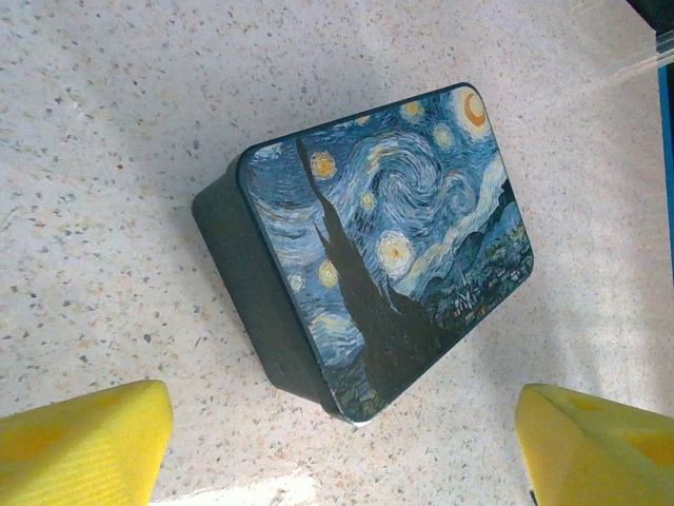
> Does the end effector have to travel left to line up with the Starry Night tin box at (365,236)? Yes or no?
no
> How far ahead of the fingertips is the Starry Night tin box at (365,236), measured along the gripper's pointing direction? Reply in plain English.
The approach-axis offset between the TCP and the Starry Night tin box at (365,236) is 0.105 metres.
